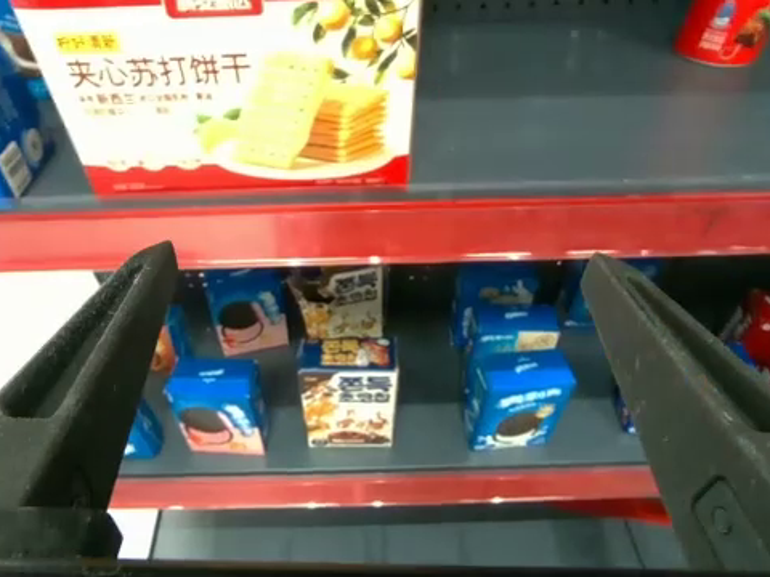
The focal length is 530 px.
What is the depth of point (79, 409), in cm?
8.1
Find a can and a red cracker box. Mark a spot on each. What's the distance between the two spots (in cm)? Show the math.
Can: pixel (729, 26), depth: about 42.3 cm
Red cracker box: pixel (222, 95), depth: about 28.1 cm
Difference across the image: about 39.2 cm
Depth difference = 42.3 - 28.1 = 14.2 cm
Straight-line distance = sqrt(difference across the image^2 + depth difference^2) = sqrt(39.2^2 + 14.2^2) = 41.7 cm
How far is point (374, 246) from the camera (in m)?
0.336
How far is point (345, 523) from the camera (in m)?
0.937
